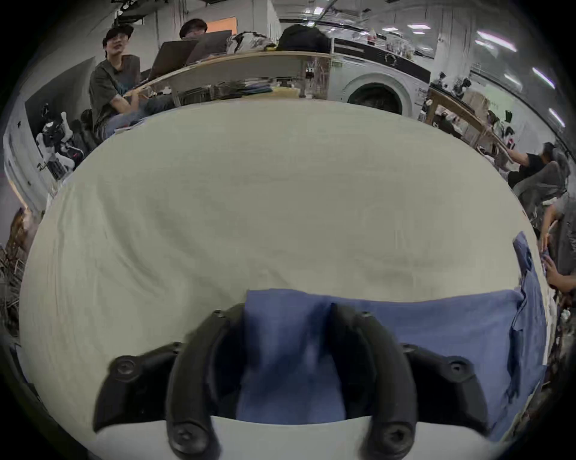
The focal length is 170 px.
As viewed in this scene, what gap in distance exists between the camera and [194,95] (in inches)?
31.62

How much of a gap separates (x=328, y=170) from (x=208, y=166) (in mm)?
157

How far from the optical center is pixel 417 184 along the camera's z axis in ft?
0.653

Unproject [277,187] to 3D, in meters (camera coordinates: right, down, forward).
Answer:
(-0.012, -0.047, 0.181)

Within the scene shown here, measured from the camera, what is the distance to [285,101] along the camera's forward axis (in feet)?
1.410

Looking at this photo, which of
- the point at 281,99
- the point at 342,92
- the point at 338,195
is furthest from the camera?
the point at 342,92

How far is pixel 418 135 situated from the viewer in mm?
346

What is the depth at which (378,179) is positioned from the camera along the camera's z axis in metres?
0.196

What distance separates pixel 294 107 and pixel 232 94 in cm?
108.0

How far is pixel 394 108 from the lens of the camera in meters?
0.687

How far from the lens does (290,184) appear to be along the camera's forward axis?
0.184m

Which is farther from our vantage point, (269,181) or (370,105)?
(370,105)

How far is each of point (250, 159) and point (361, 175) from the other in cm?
14.5

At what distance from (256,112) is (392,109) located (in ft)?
2.827

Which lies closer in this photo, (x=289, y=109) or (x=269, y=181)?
(x=269, y=181)

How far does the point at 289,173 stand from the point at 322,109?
1.093 feet

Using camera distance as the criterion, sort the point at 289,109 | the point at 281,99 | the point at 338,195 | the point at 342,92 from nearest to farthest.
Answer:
the point at 338,195 → the point at 289,109 → the point at 281,99 → the point at 342,92

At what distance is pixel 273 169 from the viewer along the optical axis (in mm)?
198

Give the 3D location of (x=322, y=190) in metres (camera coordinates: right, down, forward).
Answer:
(0.037, -0.044, 0.180)

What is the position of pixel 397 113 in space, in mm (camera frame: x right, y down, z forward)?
(635, -681, 697)

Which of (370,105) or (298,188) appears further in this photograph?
(370,105)

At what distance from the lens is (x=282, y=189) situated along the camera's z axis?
7.06 inches

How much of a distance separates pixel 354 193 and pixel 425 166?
0.657ft
